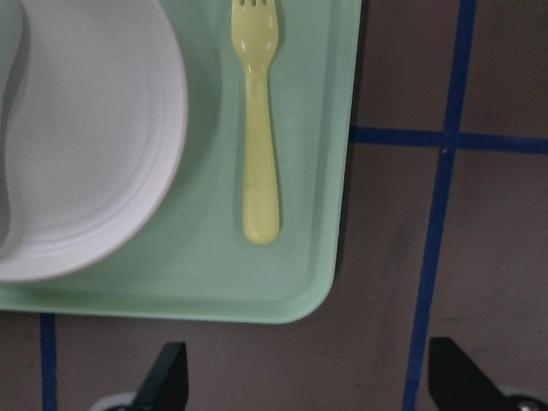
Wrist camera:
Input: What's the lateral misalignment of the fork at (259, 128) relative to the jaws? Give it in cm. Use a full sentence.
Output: To be in line with the fork at (259, 128), the fingertips should slide 2.2 centimeters left.
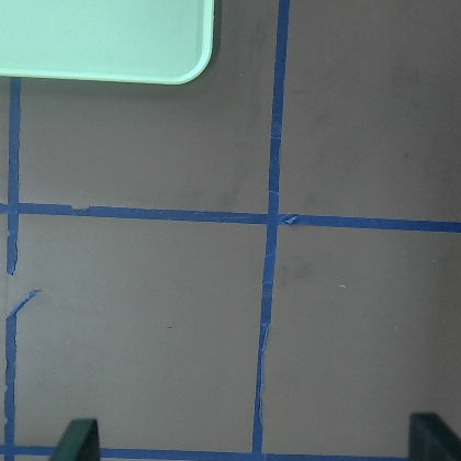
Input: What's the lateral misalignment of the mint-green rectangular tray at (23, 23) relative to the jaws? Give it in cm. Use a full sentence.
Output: To be in line with the mint-green rectangular tray at (23, 23), the fingertips should slide 18.4 centimeters left.
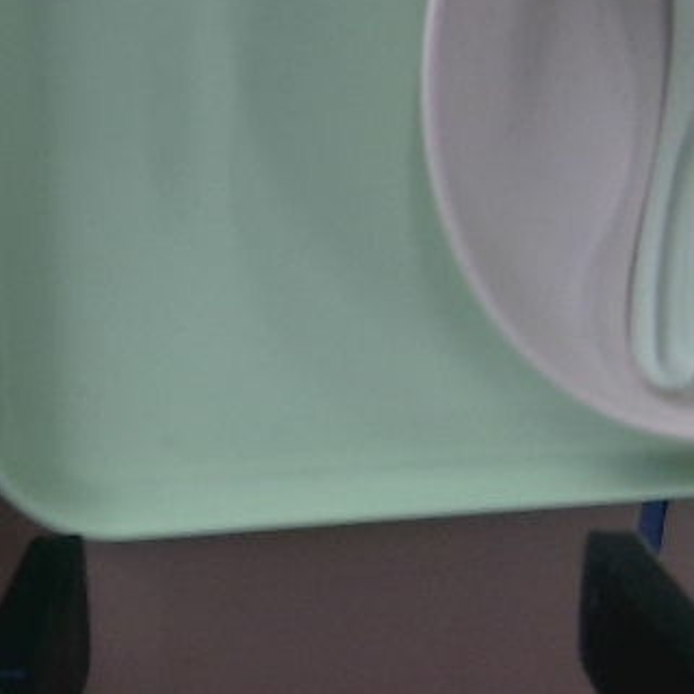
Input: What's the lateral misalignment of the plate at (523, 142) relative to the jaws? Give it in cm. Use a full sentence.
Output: To be in line with the plate at (523, 142), the fingertips should slide 4.5 centimeters right.
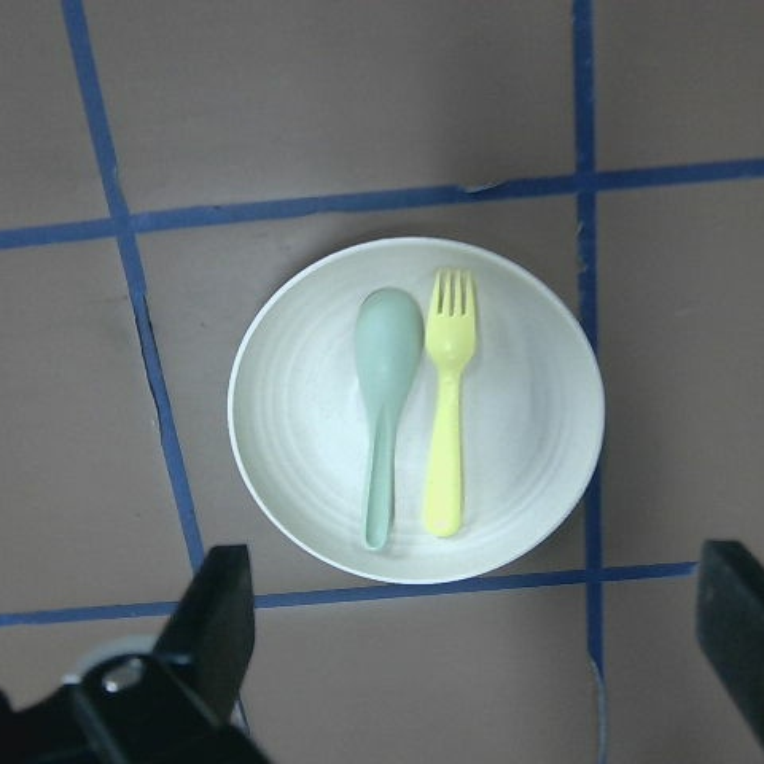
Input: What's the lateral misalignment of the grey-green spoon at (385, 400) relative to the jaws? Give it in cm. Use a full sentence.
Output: To be in line with the grey-green spoon at (385, 400), the fingertips should slide 3.6 centimeters left.
